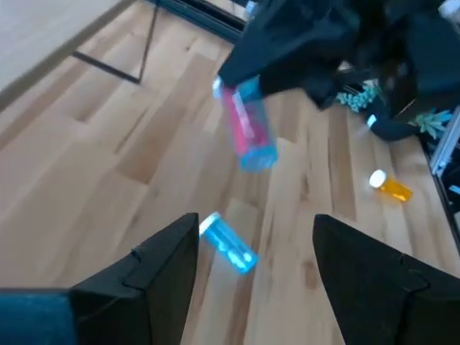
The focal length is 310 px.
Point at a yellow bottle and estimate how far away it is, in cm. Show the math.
Position in the image: (383, 183)
Opposite edges: (370, 175), (411, 195)
Size in pixels = √((411 - 370)² + (195 - 175)²) = 46 px
True size ≈ 7.0 cm
Depth = focal length × true size / size in pixels = 310 × 7.0 / 46 = 47.2 cm
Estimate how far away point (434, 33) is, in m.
0.178
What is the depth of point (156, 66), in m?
0.453
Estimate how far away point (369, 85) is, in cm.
58.3
